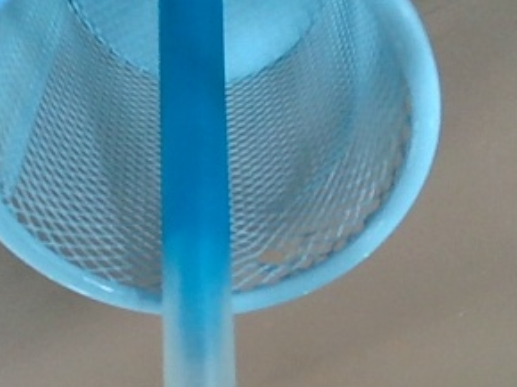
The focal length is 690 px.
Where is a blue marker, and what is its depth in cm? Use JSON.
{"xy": [193, 191], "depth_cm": 14.5}
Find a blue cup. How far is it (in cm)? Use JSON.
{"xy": [380, 13], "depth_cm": 11.5}
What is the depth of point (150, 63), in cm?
21.5
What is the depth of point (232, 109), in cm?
21.1
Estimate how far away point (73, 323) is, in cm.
30.3
